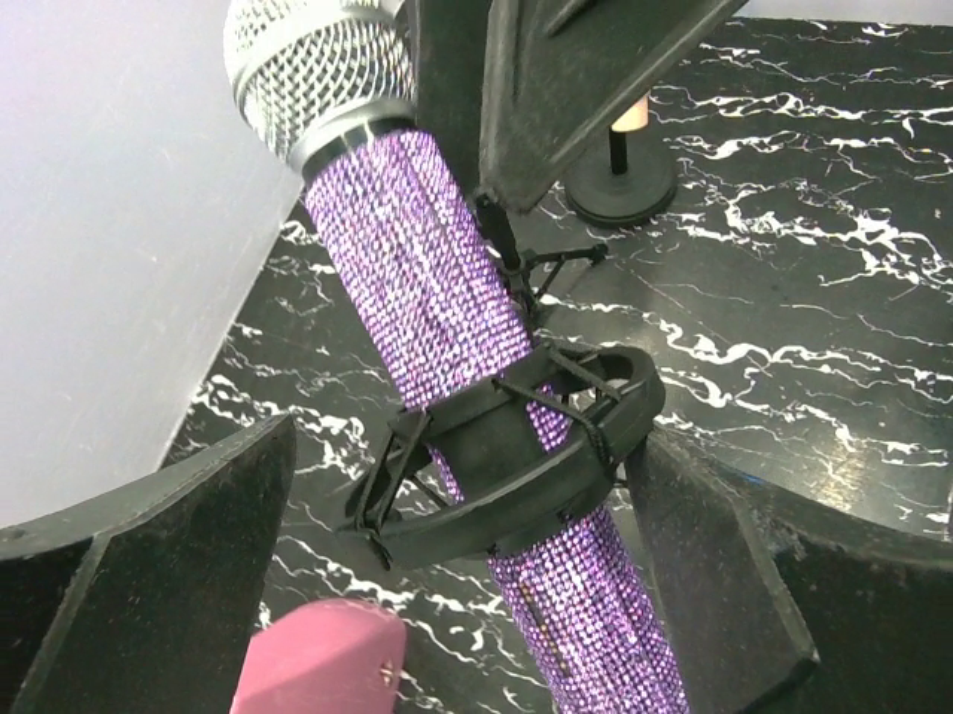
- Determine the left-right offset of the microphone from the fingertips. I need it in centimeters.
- left 1.7 cm
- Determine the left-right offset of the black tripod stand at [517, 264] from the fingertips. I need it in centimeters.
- right 4.5 cm
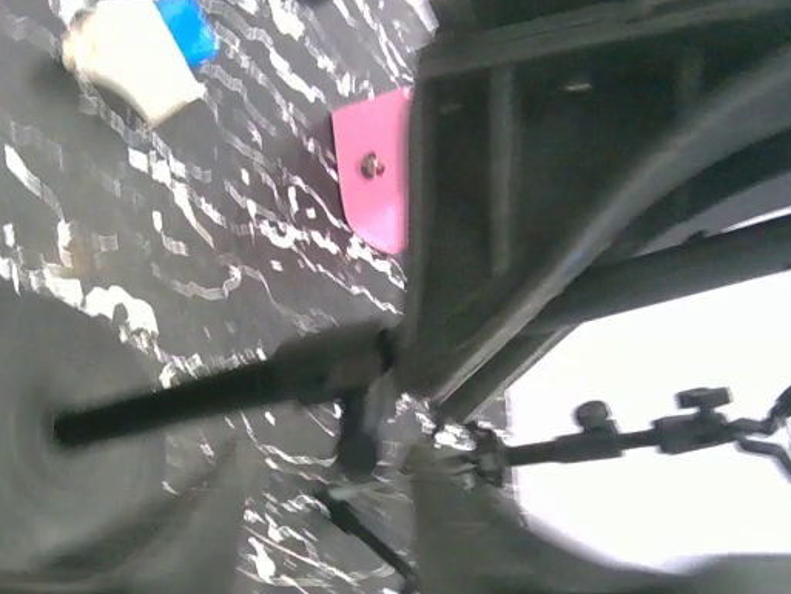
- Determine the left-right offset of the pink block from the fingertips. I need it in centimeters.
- right 2.9 cm
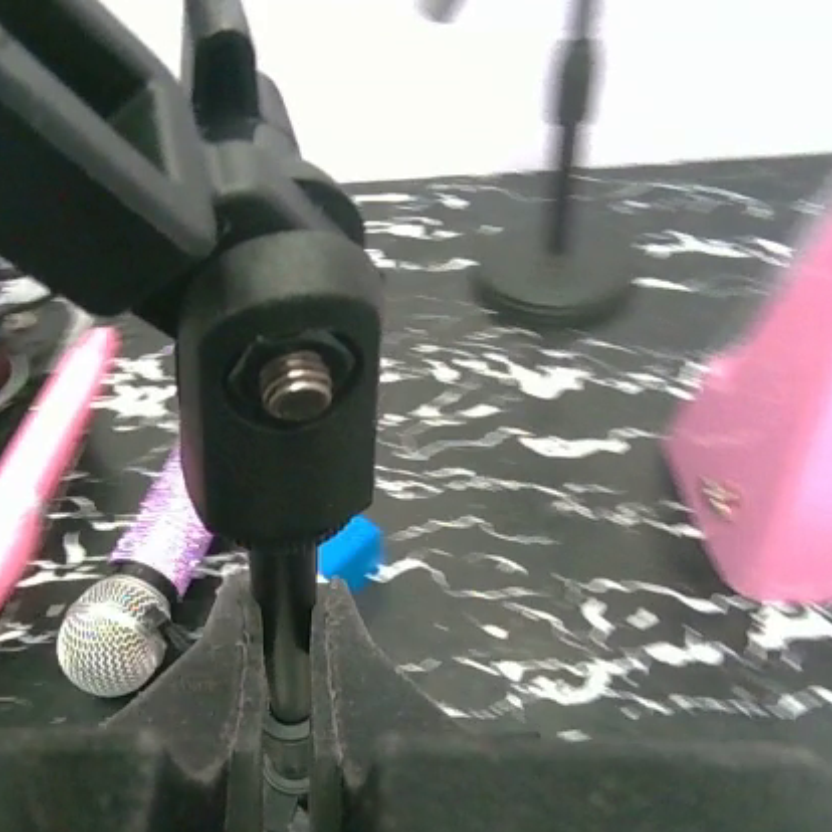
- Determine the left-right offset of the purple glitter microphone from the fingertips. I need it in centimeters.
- left 8.3 cm
